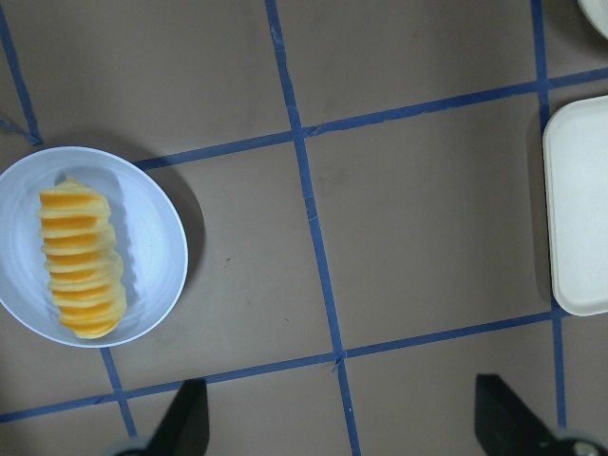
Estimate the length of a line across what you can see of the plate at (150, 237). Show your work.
Real span ≈ 19.9 cm
Edge pixels: (94, 149), (94, 347)
Span in pixels = 347 − 149 = 198 px
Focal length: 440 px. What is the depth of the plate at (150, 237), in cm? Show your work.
Depth = focal length × real span / span in pixels = 440 × 19.9 / 198 = 44.2 cm
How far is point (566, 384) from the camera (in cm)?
49.2
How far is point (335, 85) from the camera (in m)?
0.415
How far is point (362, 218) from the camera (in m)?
0.444
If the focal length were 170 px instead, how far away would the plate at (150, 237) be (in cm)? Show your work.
Depth = focal length × real span / span in pixels = 170 × 19.9 / 198 = 17.1 cm
